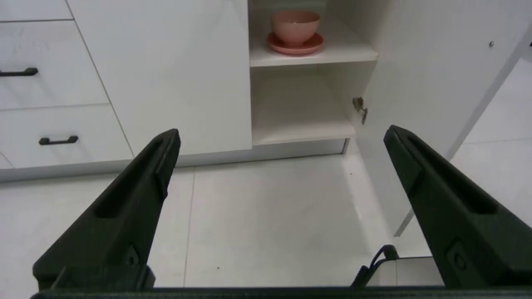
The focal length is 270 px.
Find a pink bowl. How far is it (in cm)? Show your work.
Position in the image: (298, 29)
Opposite edges: (273, 28), (317, 28)
Span in pixels = 317 - 273 = 44 px
Actual span ≈ 12.4 cm
Distance = focal length * actual span / span in pixels = 270 * 12.4 / 44 = 76.1 cm
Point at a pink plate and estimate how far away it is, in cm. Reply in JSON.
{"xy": [311, 46], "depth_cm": 77.1}
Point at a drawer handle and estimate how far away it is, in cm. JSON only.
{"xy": [45, 141], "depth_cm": 78.4}
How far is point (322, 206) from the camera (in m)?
0.87
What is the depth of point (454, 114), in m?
0.58
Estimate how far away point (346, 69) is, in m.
0.96
